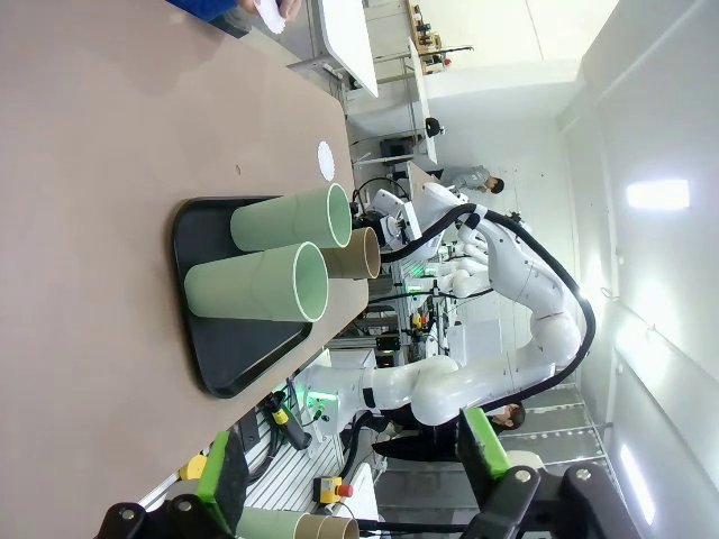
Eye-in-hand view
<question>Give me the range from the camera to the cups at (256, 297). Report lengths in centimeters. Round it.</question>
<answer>Depth: 42 centimeters.</answer>
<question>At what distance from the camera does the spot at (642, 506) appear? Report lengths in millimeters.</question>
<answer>Estimated at 2602 millimeters.</answer>
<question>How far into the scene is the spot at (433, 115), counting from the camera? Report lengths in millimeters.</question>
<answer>4468 millimeters or so.</answer>
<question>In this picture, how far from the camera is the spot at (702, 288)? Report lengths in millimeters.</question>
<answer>I'd say 2175 millimeters.</answer>
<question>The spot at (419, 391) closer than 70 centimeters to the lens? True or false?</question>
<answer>false</answer>
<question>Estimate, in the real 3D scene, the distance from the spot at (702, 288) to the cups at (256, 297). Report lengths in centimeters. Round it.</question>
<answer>They're about 318 centimeters apart.</answer>
